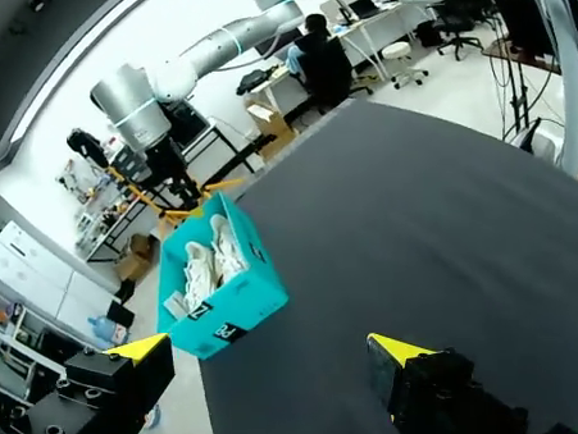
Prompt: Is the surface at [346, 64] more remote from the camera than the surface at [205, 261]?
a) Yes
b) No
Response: a) Yes

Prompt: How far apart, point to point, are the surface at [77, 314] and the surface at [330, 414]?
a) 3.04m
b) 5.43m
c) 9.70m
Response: a) 3.04m

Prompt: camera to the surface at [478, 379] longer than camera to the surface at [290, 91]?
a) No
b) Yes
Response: a) No

